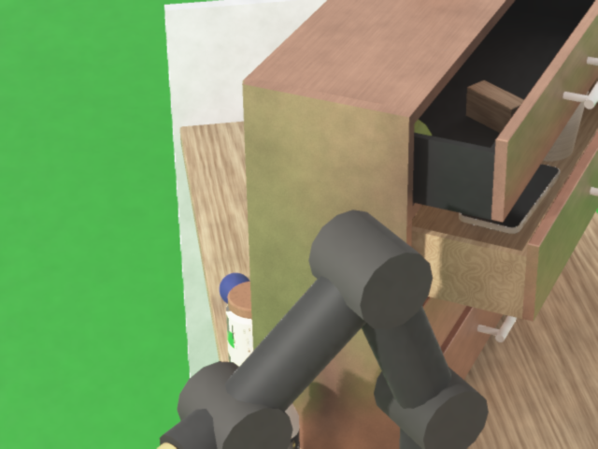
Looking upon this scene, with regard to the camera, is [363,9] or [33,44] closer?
[363,9]

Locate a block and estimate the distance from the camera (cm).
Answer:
(491, 105), 170.3 cm

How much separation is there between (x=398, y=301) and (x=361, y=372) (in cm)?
27.0

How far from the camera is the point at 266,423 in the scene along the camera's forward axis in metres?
1.514

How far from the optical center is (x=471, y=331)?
1.864 m

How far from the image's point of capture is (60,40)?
4287mm

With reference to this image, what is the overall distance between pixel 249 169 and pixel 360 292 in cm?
26.0

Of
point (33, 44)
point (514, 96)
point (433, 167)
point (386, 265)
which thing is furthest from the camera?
point (33, 44)

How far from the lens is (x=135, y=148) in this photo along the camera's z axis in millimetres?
3783

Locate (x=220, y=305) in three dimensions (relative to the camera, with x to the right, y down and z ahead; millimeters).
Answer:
(-102, 104, 2046)

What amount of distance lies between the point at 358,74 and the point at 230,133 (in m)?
0.848

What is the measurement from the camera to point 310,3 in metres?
2.373

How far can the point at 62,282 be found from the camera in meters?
3.309

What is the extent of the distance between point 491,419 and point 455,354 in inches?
3.61

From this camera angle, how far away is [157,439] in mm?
2880

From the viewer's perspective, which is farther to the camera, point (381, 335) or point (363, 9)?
point (363, 9)

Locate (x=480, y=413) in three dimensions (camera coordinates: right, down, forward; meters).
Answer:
(0.183, 0.190, 1.597)

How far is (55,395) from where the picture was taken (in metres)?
2.993
